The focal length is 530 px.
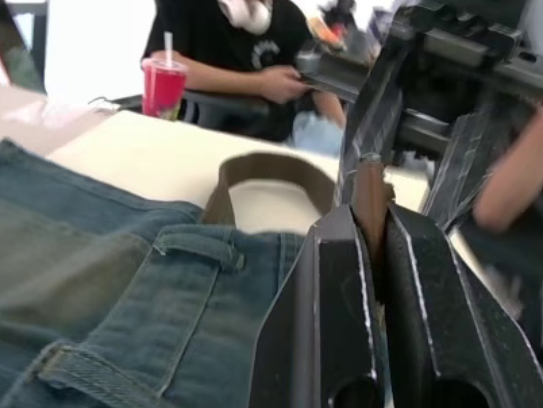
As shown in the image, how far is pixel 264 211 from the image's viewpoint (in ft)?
1.566

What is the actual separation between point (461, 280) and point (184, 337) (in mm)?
225

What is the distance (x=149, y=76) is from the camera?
1083 millimetres

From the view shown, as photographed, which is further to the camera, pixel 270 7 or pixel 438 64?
pixel 270 7

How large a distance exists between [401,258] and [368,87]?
0.360 ft

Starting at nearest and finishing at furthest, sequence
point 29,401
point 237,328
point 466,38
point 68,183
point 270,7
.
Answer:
point 466,38
point 29,401
point 237,328
point 68,183
point 270,7

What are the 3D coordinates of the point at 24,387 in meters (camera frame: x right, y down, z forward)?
(-0.093, 0.069, 0.212)

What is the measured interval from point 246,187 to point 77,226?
0.177m

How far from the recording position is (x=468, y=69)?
16.5cm

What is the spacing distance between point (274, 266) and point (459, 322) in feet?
0.935

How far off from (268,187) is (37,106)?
30.6 cm

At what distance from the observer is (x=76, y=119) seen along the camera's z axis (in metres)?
0.622

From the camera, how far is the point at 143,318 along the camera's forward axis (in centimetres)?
28.5

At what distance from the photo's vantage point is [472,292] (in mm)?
68

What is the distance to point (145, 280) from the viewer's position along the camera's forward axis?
0.317 meters

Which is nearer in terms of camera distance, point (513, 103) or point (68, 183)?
point (513, 103)

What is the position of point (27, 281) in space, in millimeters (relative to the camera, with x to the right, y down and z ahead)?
(-138, 44, 319)

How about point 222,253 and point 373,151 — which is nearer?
point 373,151

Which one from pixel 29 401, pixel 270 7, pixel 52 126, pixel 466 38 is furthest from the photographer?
pixel 270 7

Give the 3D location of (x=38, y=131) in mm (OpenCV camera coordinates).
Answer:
(-235, -74, 561)

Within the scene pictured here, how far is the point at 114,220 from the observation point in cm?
40.7

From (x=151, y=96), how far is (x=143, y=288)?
84.1 centimetres

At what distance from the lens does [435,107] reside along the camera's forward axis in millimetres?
178
